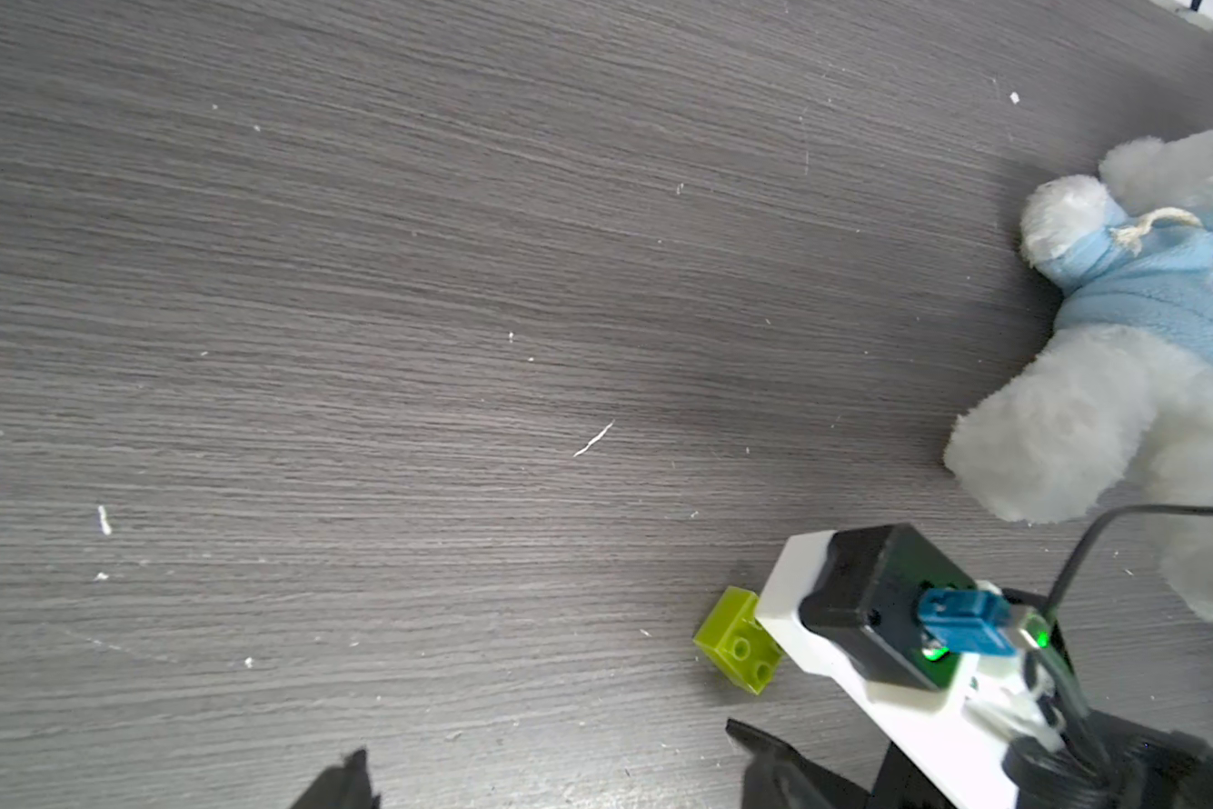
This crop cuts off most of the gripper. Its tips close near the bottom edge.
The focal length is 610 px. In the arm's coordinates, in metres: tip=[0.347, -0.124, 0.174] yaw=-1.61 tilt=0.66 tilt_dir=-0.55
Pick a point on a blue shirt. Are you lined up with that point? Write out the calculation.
Blue shirt: at (1188, 331)
Going straight down, the gripper lands at: (406, 631)
Offset right in the image ≈ 0.372 m
Offset up in the image ≈ 0.129 m
Image right, in the arm's axes = (cos(yaw), sin(yaw)) = (cos(-1.61), sin(-1.61)) = (-0.039, -0.999)
Image up, in the arm's axes = (-sin(yaw), cos(yaw)) = (0.999, -0.039)
Move = offset right × image right + offset up × image up = 0.372 × (-0.039, -0.999) + 0.129 × (0.999, -0.039) = (0.114, -0.377) m
Target = tip + move = (0.347, -0.124) + (0.114, -0.377) = (0.461, -0.501) m
Length of the move = √(0.114² + (-0.377)²) = 0.394 m
Lined up (within 0.02 m)? 0.394 ≥ 0.02, so no
